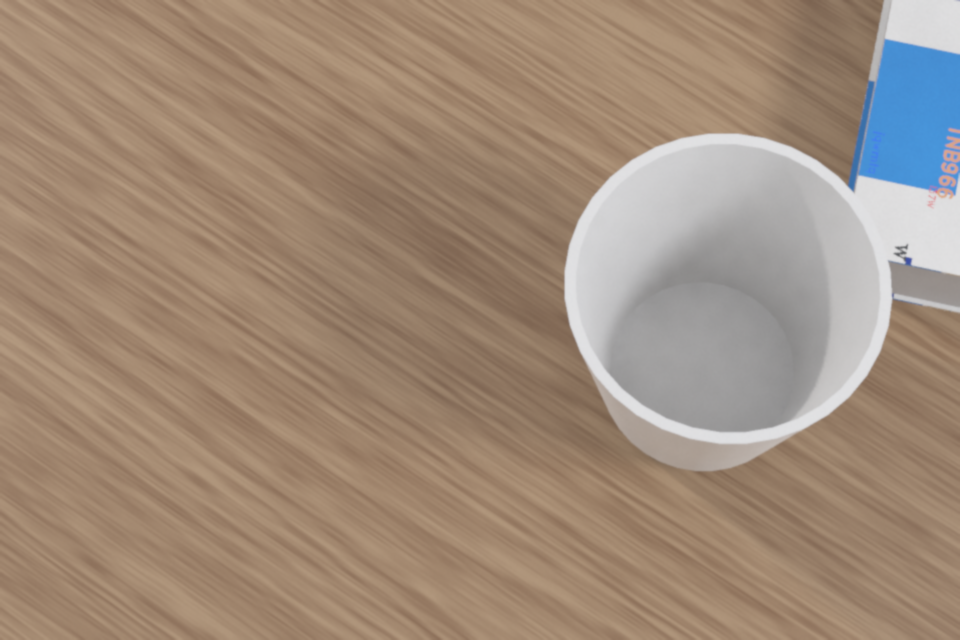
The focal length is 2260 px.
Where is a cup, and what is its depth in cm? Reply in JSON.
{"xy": [725, 297], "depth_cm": 68.9}
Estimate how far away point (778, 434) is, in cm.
59.3
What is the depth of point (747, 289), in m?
0.69
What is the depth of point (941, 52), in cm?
68.2
